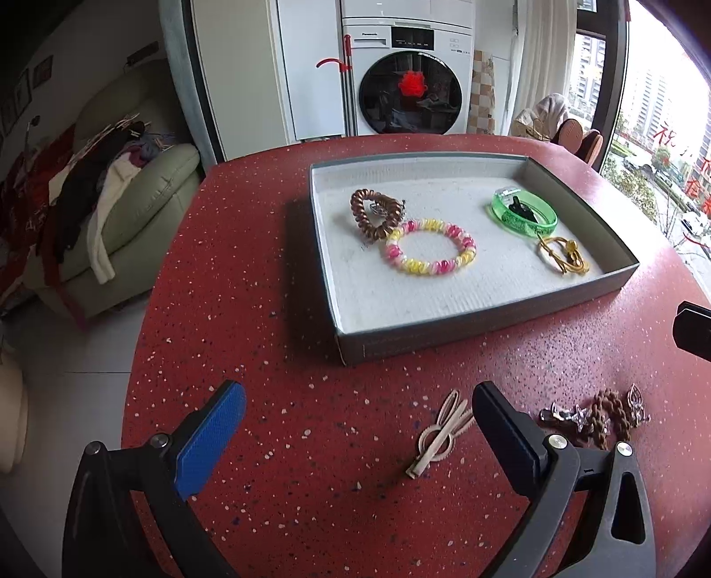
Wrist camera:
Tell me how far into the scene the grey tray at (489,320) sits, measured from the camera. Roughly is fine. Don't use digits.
six inches
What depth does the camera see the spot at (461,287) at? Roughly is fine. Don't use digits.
seven inches
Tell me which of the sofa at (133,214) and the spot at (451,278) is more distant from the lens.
the sofa at (133,214)
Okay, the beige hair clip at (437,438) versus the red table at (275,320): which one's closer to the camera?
the beige hair clip
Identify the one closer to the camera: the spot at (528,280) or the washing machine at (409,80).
the spot at (528,280)
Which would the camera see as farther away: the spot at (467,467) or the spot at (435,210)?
the spot at (435,210)
